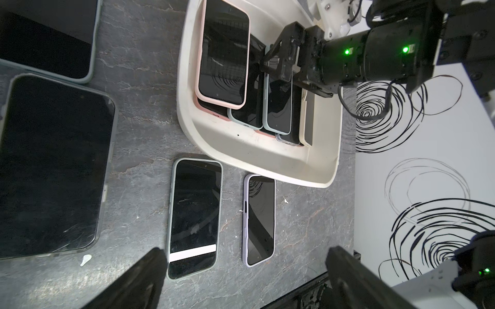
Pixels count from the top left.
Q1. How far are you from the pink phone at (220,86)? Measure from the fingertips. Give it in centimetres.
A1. 21.4

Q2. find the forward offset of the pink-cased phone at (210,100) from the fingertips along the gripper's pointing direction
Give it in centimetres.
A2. 18.5

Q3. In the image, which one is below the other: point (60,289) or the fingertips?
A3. Point (60,289).

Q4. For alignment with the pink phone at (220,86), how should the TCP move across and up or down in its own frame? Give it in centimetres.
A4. left: 3.6 and up: 6.0

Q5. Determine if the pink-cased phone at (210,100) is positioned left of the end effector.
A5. Yes.

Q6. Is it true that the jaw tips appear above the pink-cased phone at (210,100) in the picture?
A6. No.

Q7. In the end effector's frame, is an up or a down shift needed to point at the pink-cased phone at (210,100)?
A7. up

